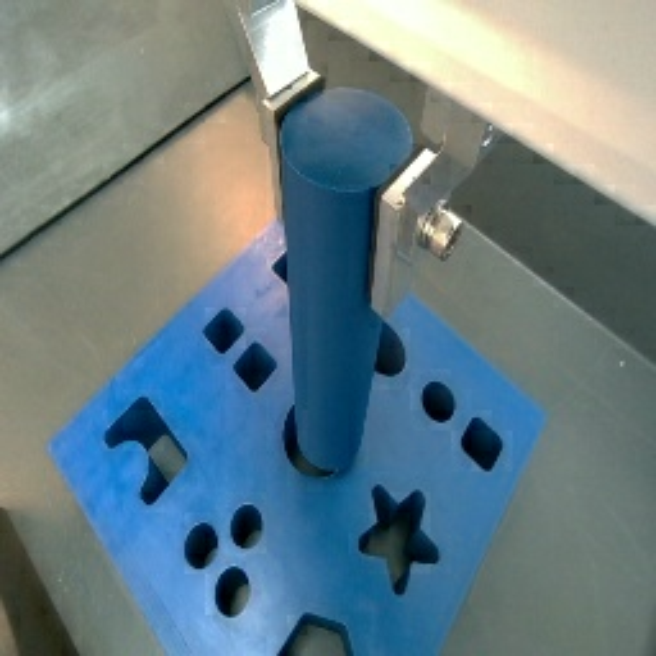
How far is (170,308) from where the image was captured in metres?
0.350

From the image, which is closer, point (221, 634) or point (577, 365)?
point (221, 634)

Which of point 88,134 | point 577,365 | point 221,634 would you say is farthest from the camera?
point 88,134

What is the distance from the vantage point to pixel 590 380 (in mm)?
330

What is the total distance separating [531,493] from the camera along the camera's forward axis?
0.951ft

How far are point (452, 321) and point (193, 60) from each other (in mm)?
364

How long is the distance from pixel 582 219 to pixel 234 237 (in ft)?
1.010

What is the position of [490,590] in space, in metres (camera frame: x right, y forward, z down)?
(0.112, 0.261, 0.130)

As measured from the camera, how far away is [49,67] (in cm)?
37.7

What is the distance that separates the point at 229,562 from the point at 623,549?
267 millimetres

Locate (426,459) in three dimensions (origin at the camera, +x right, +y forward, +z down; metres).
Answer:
(0.065, 0.247, 0.061)

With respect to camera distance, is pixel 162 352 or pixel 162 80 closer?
pixel 162 352

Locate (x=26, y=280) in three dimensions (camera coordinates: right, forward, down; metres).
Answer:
(-0.267, 0.360, -0.032)

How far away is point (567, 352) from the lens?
0.342 m

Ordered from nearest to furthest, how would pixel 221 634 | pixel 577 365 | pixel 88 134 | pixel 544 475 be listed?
pixel 221 634, pixel 544 475, pixel 577 365, pixel 88 134

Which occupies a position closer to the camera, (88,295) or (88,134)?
(88,295)

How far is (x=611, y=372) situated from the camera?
0.334 m

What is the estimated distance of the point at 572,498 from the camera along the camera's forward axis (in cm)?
28.9

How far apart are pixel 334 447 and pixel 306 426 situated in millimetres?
19

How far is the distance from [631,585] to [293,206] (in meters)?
0.306

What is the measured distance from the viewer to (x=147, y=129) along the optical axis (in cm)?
43.8

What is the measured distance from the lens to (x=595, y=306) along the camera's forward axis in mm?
353

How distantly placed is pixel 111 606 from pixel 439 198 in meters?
0.272
